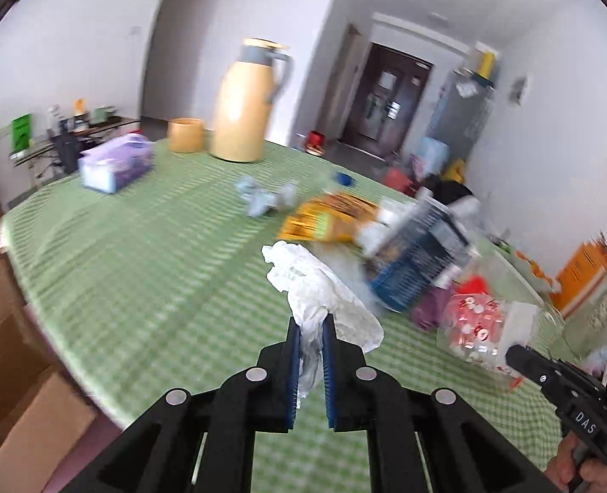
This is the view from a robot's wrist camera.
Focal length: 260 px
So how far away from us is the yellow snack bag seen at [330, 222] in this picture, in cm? 34.7 cm
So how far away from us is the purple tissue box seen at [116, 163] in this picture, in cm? 35.6 cm
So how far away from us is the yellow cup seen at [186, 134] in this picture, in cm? 56.3 cm
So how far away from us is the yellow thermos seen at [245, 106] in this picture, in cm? 52.4 cm
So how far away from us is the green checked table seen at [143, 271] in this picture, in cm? 26.6 cm
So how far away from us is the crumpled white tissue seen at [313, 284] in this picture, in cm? 12.1 cm
